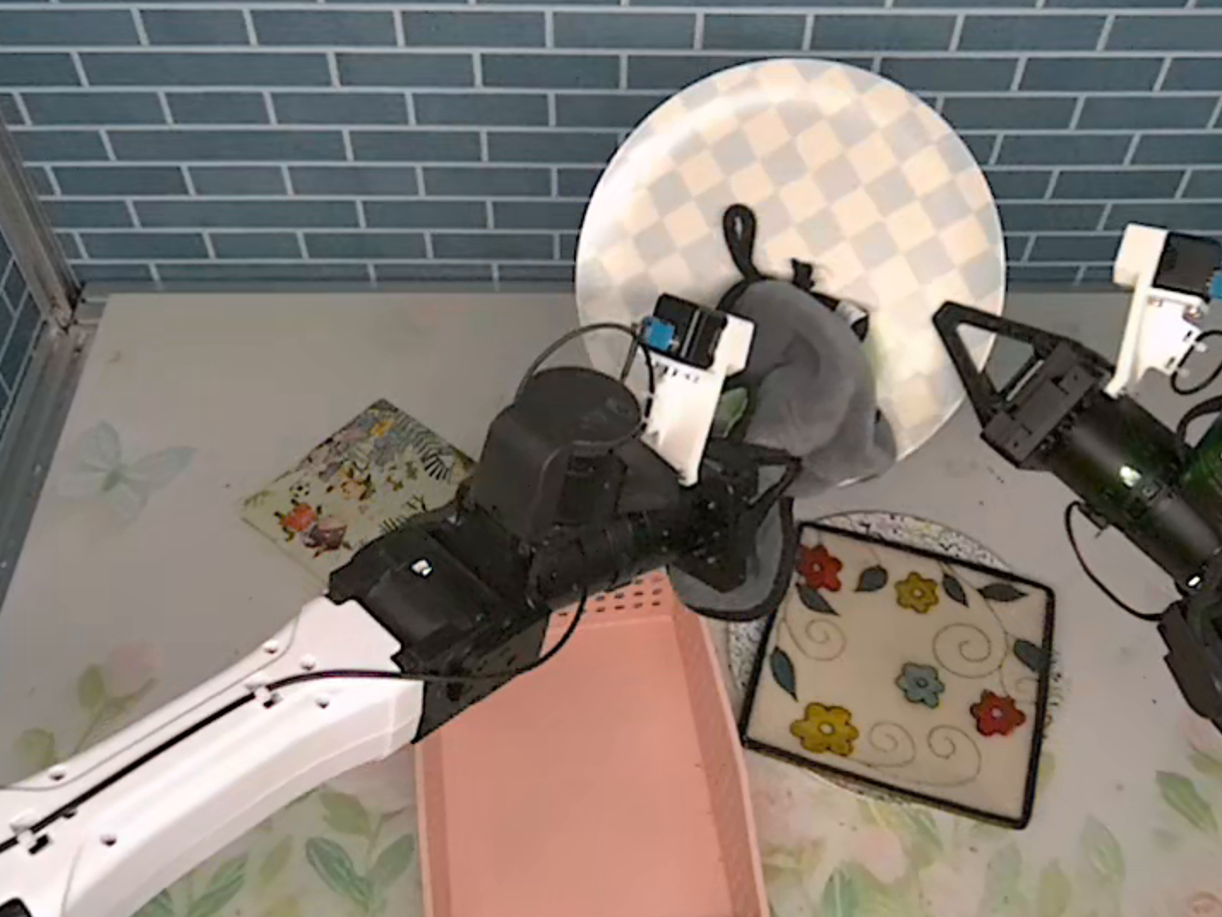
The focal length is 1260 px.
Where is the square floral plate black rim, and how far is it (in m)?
(922, 676), 0.956 m
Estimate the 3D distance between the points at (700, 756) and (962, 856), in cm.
19.5
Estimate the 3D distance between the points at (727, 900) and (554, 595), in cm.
36.9
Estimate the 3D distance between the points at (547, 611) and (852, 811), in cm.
43.0
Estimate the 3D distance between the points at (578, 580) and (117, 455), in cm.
65.2
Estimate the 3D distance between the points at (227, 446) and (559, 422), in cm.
61.7
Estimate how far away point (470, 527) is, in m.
0.590
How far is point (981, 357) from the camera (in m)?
0.704
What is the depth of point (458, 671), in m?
0.550
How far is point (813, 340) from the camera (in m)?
0.682
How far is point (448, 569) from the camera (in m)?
0.577
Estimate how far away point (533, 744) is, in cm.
92.8
